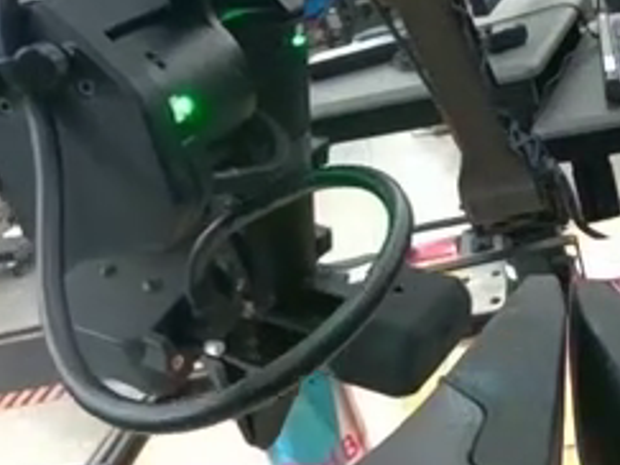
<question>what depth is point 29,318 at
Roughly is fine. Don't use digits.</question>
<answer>three thousand eight hundred thirty-one millimetres</answer>
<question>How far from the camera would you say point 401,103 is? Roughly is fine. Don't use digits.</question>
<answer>one thousand one hundred six millimetres</answer>
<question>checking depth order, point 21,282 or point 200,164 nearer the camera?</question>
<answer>point 200,164</answer>
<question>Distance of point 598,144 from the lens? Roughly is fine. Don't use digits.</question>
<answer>nine hundred sixty-seven millimetres</answer>
